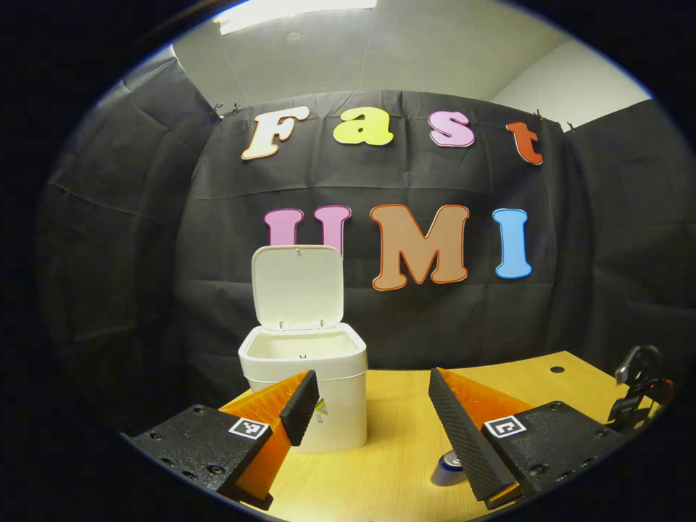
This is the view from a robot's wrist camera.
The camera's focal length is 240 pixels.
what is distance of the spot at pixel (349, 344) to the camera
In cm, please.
I'd say 42.3 centimetres.
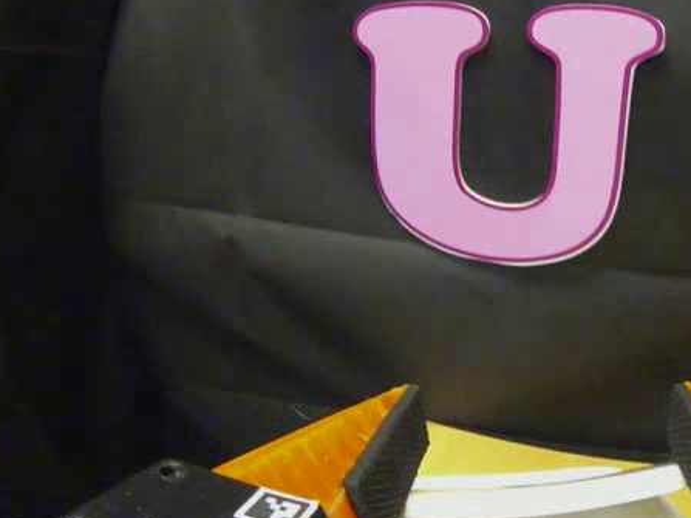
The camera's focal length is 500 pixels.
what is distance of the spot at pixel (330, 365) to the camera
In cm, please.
I'd say 68.1 centimetres.
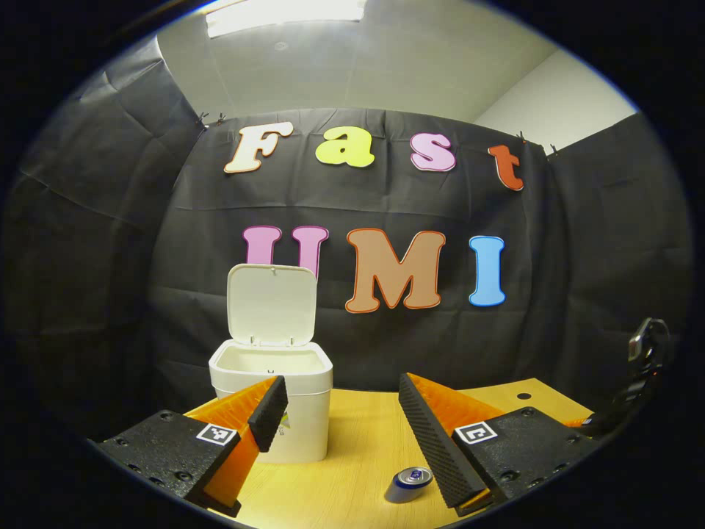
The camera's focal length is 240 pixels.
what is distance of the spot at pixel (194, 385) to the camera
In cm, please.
I'd say 66.5 centimetres.
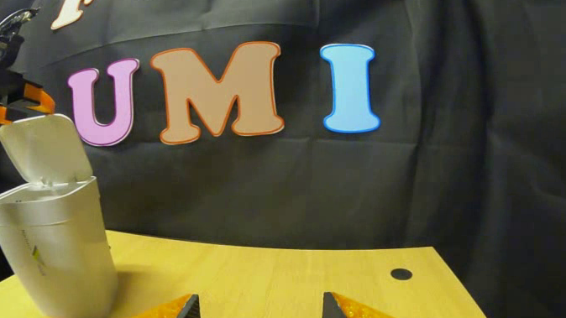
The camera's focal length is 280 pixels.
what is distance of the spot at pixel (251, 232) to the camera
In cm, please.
I'd say 74.8 centimetres.
